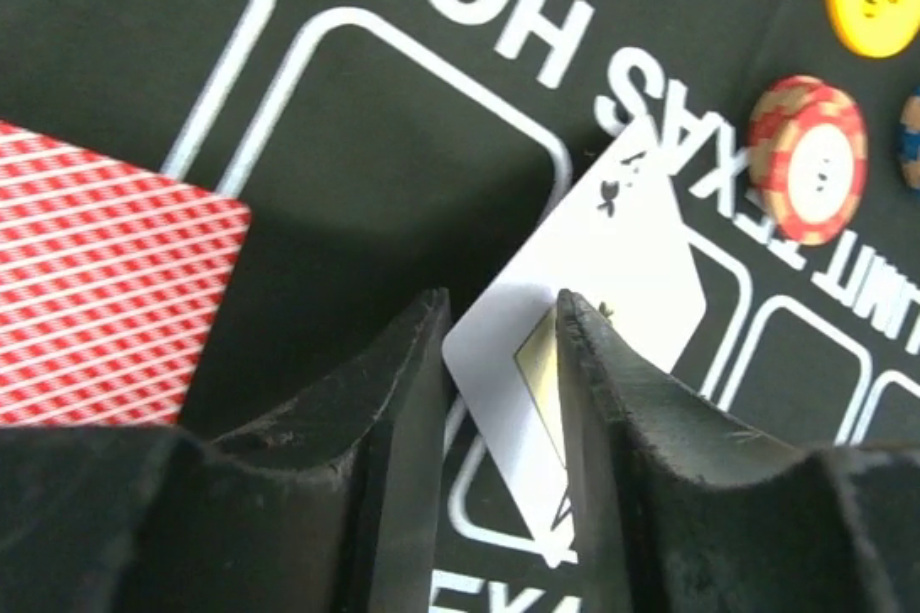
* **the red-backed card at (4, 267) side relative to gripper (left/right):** left
